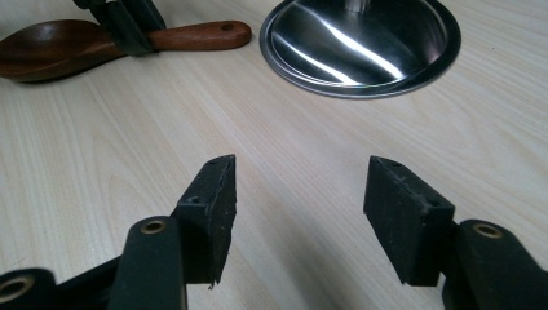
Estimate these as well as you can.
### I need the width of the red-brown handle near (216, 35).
20 mm

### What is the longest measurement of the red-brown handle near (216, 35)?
80 mm

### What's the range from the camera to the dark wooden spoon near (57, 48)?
226 mm

